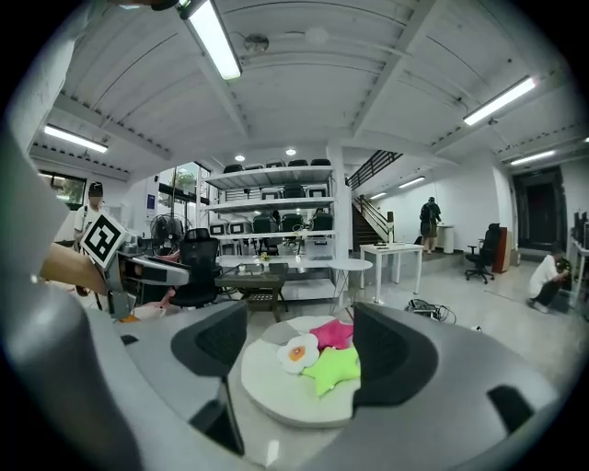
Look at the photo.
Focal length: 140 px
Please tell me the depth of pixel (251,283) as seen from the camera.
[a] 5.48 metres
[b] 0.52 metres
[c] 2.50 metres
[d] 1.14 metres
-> d
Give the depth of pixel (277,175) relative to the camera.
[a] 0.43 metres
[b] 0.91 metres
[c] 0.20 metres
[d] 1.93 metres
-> d
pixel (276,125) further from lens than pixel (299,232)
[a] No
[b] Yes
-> b
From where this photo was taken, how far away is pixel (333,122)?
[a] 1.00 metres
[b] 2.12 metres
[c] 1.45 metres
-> b
